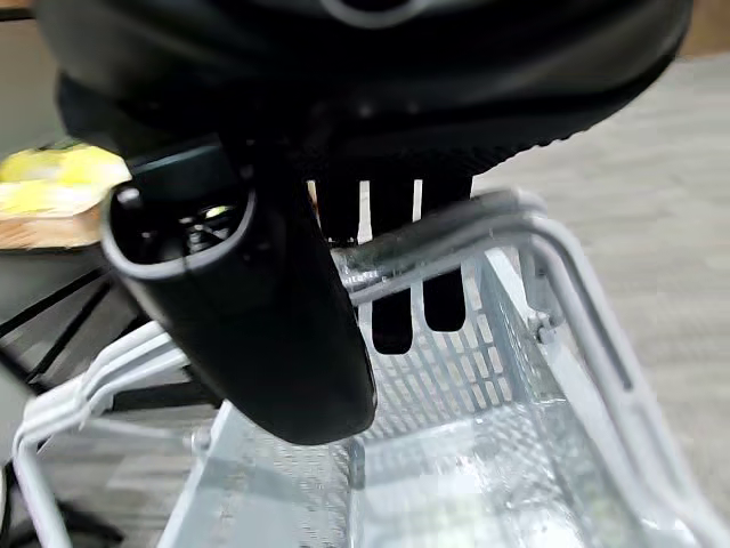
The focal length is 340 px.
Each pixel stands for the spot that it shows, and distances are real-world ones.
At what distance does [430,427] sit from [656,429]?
1.201 feet

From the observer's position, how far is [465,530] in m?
0.375

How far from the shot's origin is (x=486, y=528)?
369 millimetres

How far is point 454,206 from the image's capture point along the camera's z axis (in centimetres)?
9.9

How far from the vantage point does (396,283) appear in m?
0.103

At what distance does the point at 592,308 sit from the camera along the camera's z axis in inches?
4.58

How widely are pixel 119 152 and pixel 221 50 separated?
0.026 m

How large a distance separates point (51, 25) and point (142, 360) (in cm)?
12.8

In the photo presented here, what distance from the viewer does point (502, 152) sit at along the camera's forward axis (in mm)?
68

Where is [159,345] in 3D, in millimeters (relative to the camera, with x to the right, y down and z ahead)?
(-82, 24, 139)

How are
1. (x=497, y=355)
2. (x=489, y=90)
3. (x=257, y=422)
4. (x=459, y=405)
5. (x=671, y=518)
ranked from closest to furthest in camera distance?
(x=489, y=90) < (x=257, y=422) < (x=671, y=518) < (x=497, y=355) < (x=459, y=405)

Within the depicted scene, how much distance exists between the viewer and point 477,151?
2.64 inches

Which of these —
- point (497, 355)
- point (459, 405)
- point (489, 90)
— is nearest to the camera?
point (489, 90)

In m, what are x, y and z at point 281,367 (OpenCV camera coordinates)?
(-0.016, 0.016, 0.067)

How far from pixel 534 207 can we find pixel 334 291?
7.2cm

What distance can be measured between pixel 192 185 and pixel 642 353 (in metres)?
1.038

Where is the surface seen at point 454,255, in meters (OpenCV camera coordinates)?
(0.027, -0.009, 0.102)

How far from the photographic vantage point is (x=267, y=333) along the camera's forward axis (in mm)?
61

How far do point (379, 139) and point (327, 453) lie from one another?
0.422m

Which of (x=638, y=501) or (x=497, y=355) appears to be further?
(x=497, y=355)

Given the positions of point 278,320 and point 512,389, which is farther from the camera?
point 512,389

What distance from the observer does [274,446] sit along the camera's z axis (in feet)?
1.120

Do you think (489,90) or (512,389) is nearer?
(489,90)
